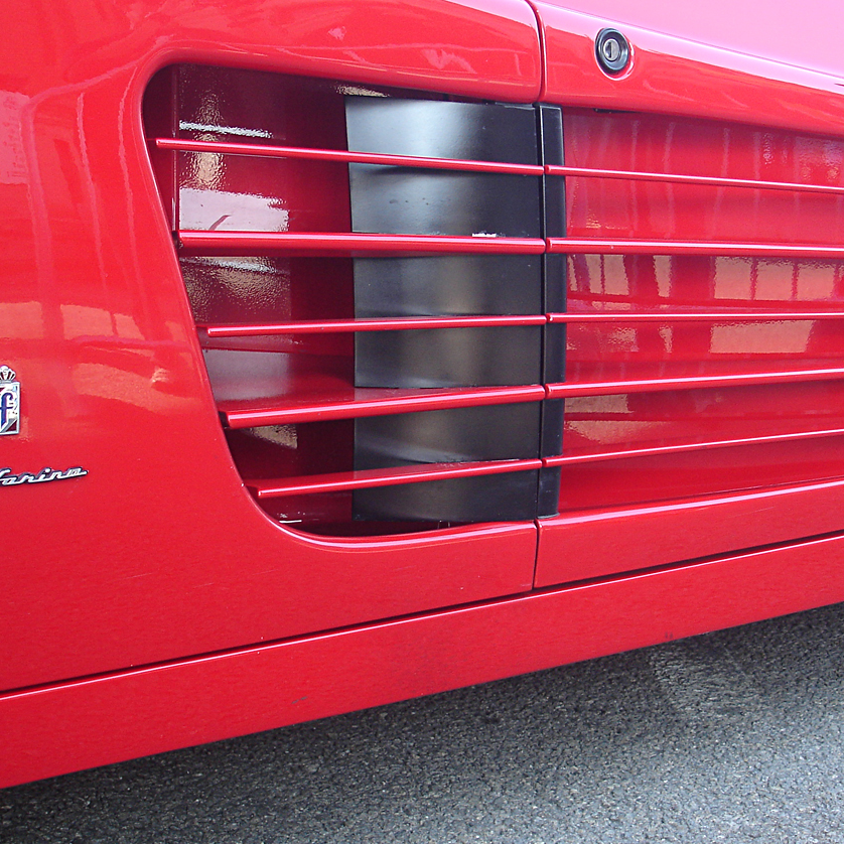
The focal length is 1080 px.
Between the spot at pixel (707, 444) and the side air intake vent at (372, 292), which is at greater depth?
the spot at pixel (707, 444)

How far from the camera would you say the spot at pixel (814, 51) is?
about 951 millimetres

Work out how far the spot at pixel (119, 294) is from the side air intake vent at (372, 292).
about 185 millimetres

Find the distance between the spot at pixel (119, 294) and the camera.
about 705 millimetres

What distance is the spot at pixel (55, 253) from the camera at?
about 682 millimetres

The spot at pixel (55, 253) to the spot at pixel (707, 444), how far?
about 553 millimetres

